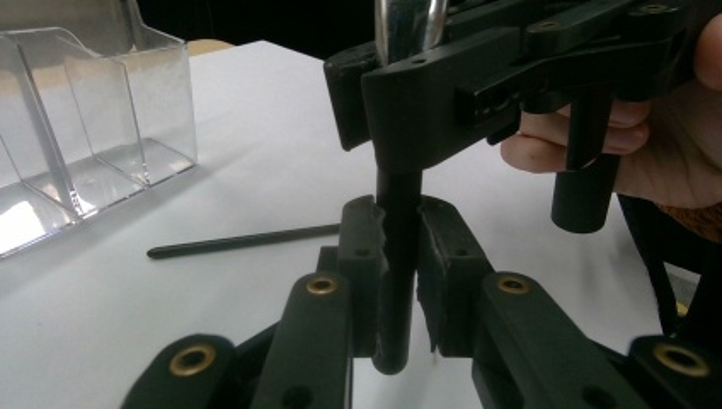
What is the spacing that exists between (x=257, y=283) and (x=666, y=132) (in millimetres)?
204

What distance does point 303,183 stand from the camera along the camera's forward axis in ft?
0.90

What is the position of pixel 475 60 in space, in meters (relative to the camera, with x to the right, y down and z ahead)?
(0.025, -0.031, 0.080)

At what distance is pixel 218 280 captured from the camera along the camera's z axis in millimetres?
191

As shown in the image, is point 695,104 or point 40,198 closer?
point 695,104

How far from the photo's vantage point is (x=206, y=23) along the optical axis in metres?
1.15

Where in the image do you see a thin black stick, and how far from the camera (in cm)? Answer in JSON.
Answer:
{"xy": [242, 239], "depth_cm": 21.3}

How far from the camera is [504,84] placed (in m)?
0.08

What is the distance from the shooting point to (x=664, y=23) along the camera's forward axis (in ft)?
0.29

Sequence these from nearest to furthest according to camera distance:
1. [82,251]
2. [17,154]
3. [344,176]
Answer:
[17,154]
[82,251]
[344,176]

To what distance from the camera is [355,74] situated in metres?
0.09

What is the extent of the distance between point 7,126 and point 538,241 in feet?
1.01

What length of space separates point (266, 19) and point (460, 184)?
950mm

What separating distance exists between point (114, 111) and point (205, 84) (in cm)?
20.4

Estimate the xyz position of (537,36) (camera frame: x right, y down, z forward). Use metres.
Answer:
(0.042, -0.040, 0.088)

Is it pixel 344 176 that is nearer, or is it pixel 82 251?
pixel 82 251

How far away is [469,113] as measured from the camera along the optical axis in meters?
0.08

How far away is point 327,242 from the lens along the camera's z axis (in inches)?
8.95
